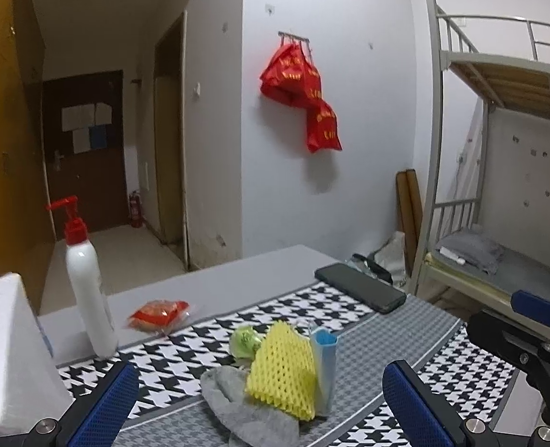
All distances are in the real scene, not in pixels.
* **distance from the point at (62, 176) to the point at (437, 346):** 387.6 centimetres
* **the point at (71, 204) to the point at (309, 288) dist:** 38.7 centimetres
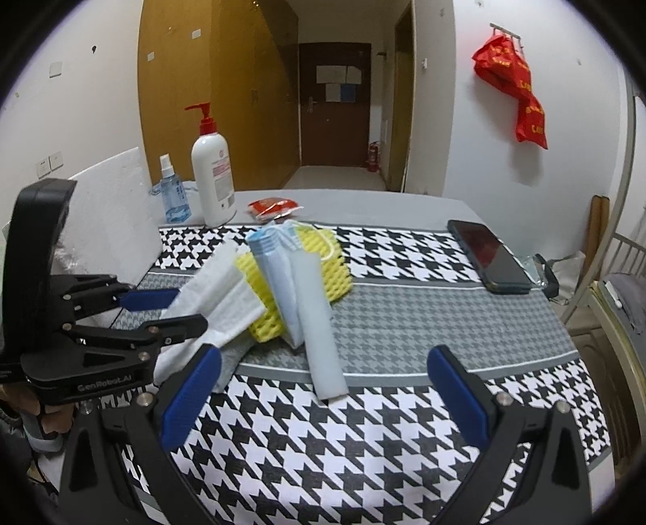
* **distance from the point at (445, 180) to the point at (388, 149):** 174.4 centimetres
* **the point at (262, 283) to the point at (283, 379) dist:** 7.4 centimetres
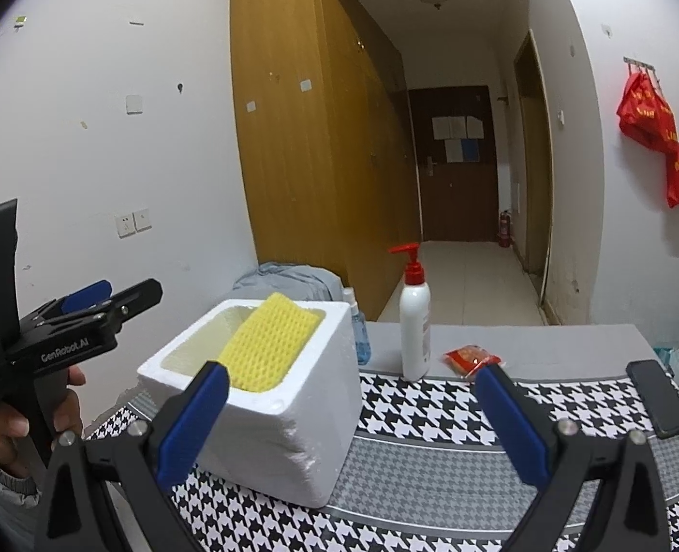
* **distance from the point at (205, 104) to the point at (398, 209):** 188.4 centimetres
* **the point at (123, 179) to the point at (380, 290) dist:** 180.7 centimetres
